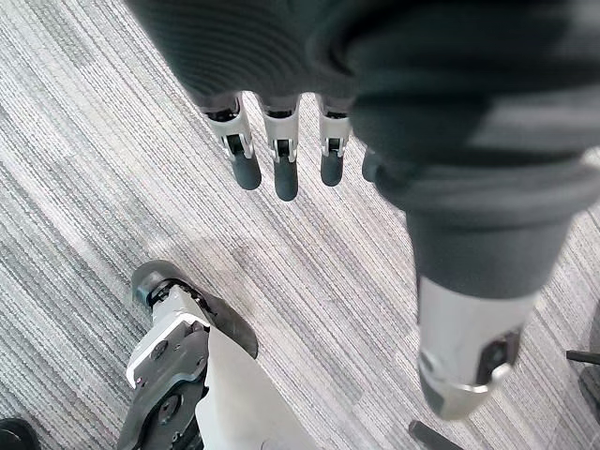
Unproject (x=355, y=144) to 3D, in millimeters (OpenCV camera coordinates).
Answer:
(88, -162, 515)

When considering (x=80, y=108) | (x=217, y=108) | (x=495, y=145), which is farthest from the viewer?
(x=80, y=108)

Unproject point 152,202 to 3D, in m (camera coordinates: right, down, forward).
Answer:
(-0.221, -0.044, 0.406)

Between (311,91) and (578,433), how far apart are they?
2.908 ft

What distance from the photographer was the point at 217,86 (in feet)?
0.26

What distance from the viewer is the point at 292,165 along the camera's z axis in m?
0.16

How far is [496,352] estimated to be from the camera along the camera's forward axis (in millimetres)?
65

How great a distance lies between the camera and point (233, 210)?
1.432ft

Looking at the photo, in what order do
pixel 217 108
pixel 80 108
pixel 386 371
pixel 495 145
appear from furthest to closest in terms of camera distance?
pixel 386 371 → pixel 80 108 → pixel 217 108 → pixel 495 145

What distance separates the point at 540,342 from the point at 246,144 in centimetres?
71.6

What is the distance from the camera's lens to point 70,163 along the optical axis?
1.261 feet

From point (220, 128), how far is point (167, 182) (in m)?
0.33

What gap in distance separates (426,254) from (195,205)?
40.9cm

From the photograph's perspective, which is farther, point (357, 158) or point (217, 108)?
point (357, 158)

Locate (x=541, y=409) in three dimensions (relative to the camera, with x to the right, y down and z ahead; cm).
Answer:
(46.0, 34.5, 55.3)

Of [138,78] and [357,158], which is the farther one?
[357,158]

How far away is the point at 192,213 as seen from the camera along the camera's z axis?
0.42m

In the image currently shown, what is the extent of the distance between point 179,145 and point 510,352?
458mm

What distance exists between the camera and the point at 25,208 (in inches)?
14.47

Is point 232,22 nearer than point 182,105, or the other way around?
point 232,22

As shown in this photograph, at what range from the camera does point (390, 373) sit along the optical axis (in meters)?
0.48

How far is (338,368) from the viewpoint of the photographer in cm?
45.4

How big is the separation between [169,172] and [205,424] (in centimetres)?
37.8
